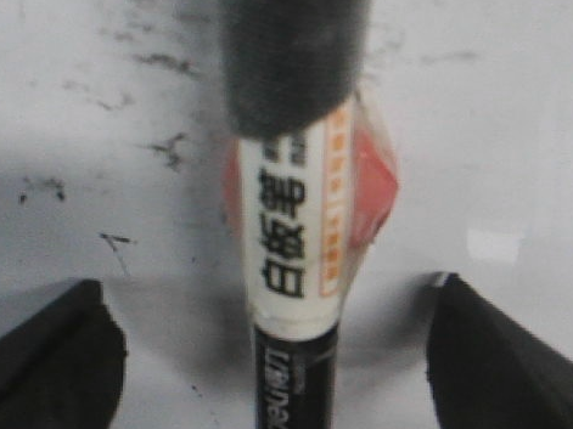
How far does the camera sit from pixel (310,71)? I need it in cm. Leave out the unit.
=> 6.8
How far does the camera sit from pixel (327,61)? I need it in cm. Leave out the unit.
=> 6.8
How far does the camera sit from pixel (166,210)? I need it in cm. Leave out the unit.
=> 11.1
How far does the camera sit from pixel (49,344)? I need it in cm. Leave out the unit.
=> 9.0
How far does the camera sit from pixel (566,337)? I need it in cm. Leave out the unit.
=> 12.9
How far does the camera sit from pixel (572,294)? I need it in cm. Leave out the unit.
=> 12.3
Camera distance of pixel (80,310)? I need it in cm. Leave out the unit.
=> 10.0
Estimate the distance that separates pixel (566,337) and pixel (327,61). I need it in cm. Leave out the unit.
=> 9.3
